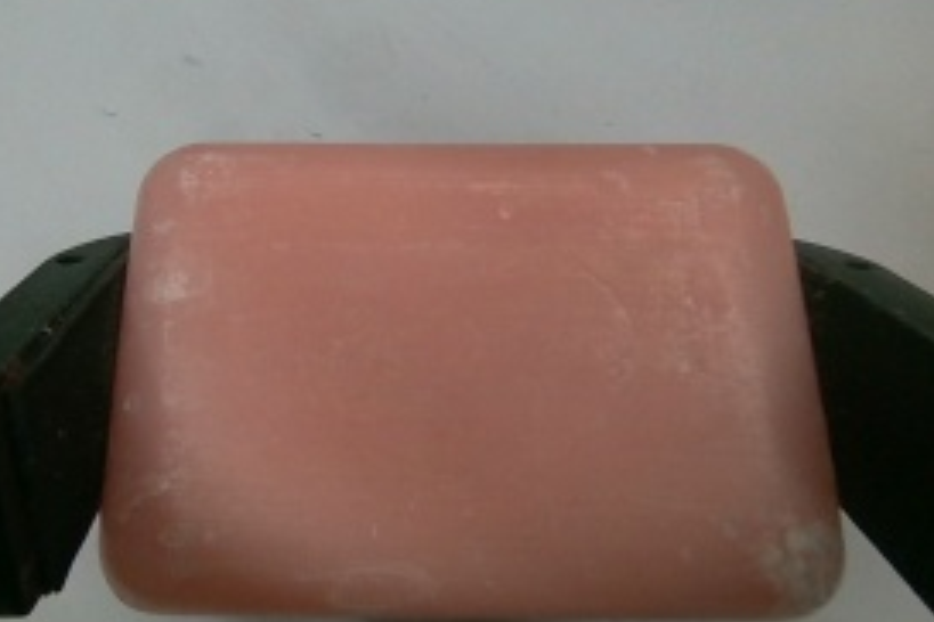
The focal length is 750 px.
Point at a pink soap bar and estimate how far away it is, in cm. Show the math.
Location: (467, 415)
Opposite edges: (119, 378), (816, 384)
Apparent size = √((816 − 119)² + (384 − 378)²) = 697 px
True size ≈ 7.5 cm
Distance = focal length × true size ÷ apparent size = 750 × 7.5 ÷ 697 = 8.1 cm
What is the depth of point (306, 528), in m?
0.07
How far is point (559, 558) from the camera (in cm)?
7.2
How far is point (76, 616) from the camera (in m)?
0.12
